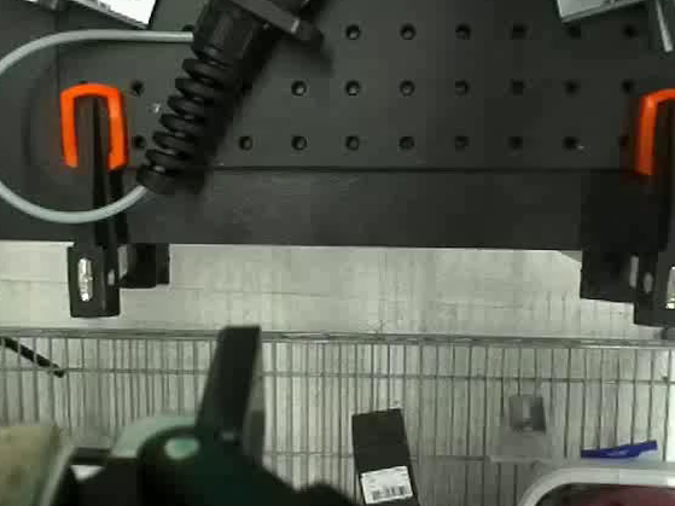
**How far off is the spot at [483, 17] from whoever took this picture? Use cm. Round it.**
Around 37cm.

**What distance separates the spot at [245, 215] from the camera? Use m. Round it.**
Around 0.40m.

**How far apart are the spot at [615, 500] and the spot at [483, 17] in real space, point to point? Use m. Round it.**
I'd say 0.52m.

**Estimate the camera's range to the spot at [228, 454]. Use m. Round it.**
About 0.11m.

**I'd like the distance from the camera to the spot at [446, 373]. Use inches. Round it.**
39in.

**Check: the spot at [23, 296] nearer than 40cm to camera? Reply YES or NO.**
NO

